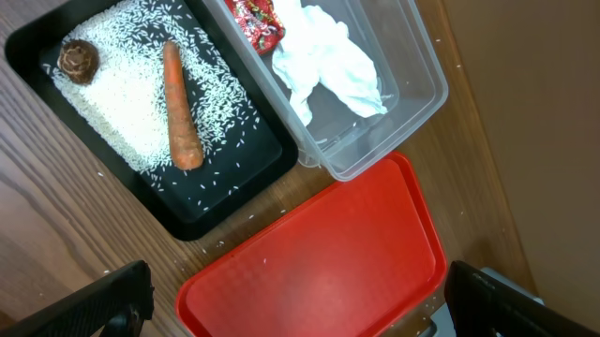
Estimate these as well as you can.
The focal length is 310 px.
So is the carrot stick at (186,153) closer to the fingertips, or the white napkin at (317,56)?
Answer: the carrot stick
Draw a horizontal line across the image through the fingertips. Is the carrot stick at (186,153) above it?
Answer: yes
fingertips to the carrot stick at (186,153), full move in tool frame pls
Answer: left 130 mm, down 63 mm, forward 245 mm
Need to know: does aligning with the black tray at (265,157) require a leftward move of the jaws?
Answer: yes
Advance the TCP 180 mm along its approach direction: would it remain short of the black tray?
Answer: yes
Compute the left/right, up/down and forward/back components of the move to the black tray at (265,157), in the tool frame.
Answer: left 48 mm, down 96 mm, forward 308 mm
